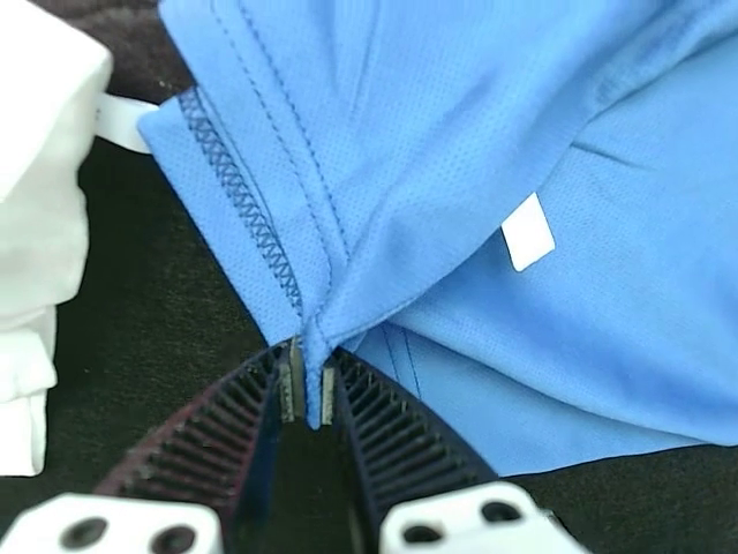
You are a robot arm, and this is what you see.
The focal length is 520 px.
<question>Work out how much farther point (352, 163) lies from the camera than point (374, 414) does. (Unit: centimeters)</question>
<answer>Approx. 3.6 cm.</answer>
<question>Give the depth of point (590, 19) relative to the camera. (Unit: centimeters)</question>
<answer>Approx. 12.8 cm.</answer>
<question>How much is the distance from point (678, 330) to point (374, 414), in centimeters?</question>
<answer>Approx. 12.5 cm.</answer>
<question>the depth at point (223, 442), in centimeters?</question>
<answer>Approx. 9.3 cm.</answer>
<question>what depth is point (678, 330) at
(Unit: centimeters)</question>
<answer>Approx. 17.4 cm.</answer>
